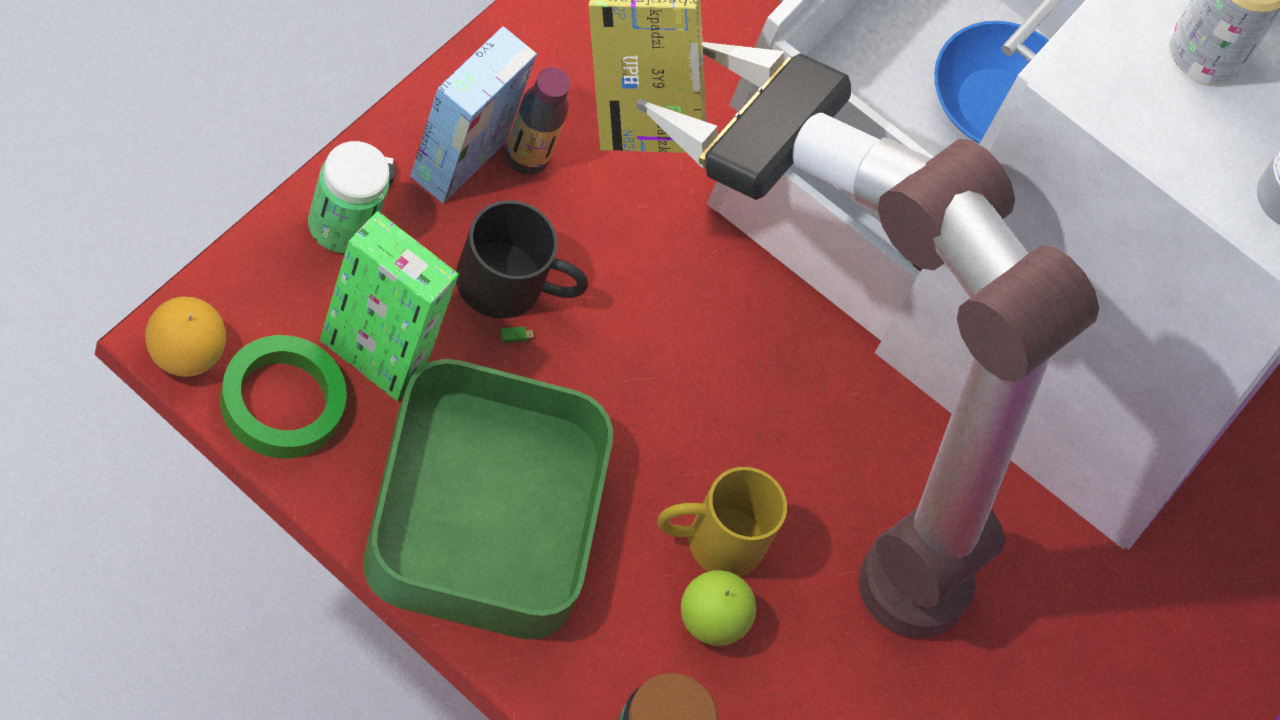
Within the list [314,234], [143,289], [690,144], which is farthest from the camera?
[143,289]

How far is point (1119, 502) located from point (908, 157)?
0.463 m

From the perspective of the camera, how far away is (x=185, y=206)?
4411mm

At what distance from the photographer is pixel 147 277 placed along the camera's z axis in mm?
4363

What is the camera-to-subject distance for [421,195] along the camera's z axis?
3599 mm

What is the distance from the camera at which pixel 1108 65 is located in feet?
10.586

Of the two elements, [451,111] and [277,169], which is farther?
[277,169]

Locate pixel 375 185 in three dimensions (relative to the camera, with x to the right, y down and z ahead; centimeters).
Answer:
(-22.8, -15.1, 347.2)

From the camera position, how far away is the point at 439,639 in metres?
3.411

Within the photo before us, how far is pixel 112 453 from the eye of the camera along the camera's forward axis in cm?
426.2

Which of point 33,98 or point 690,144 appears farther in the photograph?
point 33,98

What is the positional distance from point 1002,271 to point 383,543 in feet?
2.066

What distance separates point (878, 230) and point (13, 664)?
107.0 cm

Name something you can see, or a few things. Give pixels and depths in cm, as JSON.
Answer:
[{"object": "bin", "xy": [488, 499], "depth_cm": 347.5}]

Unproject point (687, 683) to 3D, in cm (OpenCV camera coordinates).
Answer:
(3.9, 26.7, 331.8)

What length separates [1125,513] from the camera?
139.41 inches

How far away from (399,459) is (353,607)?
0.789 meters

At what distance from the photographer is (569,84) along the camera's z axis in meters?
3.528
